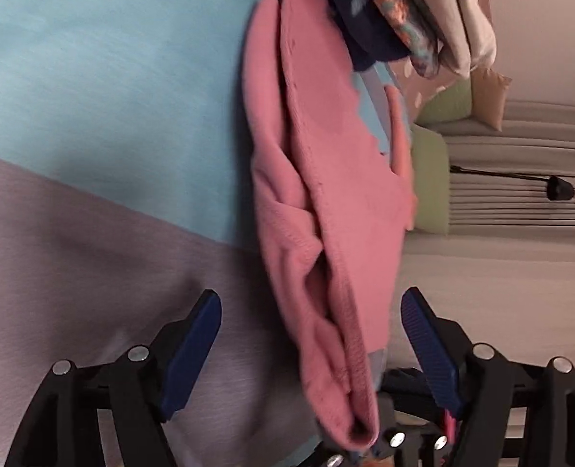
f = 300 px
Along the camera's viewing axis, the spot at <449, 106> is 125.2 cm out.
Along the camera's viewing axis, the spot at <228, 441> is 14.0 cm out.
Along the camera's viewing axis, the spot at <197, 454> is 12.0 cm out.
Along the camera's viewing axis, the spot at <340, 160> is 24.7 cm out.
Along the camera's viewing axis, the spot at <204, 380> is 12.9 cm out.
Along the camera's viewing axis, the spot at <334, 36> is 18.8 cm out.
